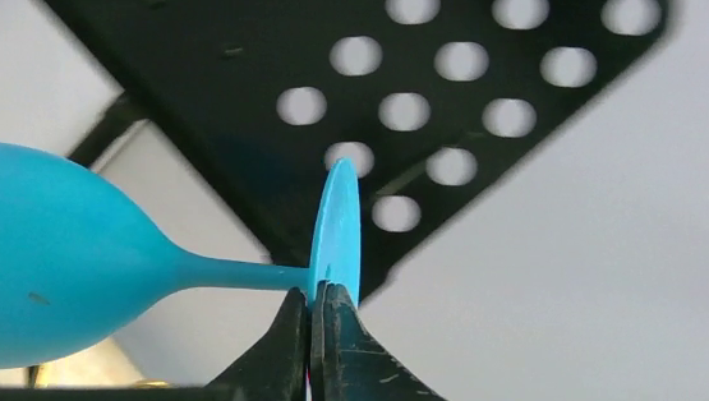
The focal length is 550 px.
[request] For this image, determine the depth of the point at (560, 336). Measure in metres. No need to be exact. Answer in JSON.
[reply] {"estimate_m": 0.76}
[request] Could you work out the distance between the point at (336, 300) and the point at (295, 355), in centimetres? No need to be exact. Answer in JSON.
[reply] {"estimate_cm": 3}
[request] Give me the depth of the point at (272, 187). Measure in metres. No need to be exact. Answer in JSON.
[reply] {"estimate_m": 0.33}
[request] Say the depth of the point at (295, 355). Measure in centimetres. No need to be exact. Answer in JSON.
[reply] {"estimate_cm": 9}
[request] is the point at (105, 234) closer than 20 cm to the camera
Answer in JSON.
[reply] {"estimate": true}
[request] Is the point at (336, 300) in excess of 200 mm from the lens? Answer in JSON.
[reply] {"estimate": false}
